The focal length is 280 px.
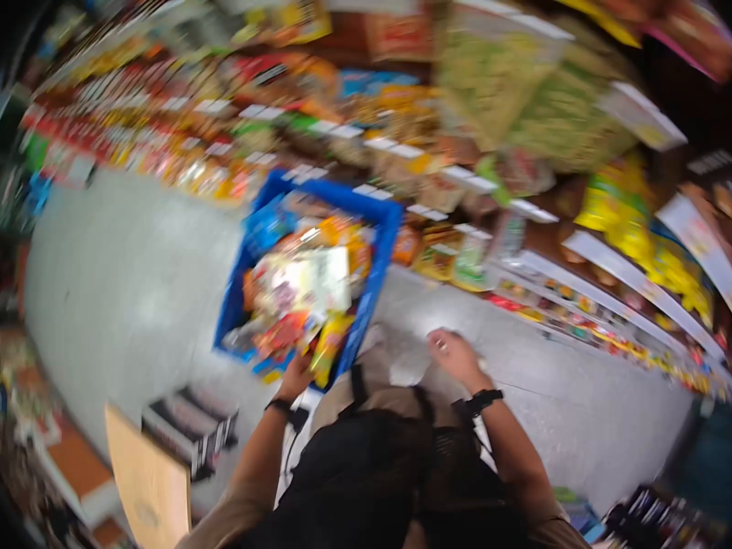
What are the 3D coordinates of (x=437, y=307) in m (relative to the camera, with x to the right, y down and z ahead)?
(0.403, 0.187, 1.556)

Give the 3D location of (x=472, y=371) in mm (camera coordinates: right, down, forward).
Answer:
(220, 202, 535)

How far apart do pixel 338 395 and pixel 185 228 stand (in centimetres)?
162.0

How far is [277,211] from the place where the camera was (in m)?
0.827

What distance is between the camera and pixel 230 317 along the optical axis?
815 millimetres

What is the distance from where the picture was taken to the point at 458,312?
1.485 metres

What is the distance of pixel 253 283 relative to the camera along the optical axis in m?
0.833

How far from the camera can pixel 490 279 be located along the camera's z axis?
966 mm

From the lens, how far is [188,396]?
1.459m

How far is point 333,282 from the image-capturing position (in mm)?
780

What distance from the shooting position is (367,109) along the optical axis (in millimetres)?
608

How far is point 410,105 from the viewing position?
0.526 meters

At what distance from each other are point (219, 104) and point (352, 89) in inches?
11.25

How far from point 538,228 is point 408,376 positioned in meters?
1.141

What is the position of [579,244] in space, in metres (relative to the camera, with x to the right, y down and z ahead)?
(0.342, -0.050, 0.357)

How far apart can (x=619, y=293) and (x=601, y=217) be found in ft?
1.143

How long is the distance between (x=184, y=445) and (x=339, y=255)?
1.272 meters
